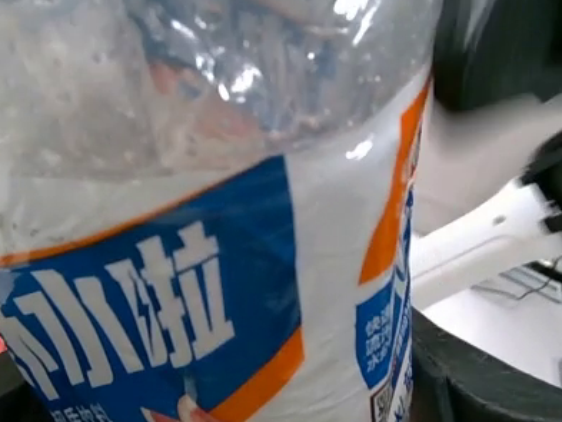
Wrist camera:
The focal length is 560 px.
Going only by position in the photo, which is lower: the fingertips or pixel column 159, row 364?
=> Pixel column 159, row 364
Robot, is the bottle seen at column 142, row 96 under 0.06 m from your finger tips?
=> Nope
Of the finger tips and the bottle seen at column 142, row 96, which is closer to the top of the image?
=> The bottle seen at column 142, row 96
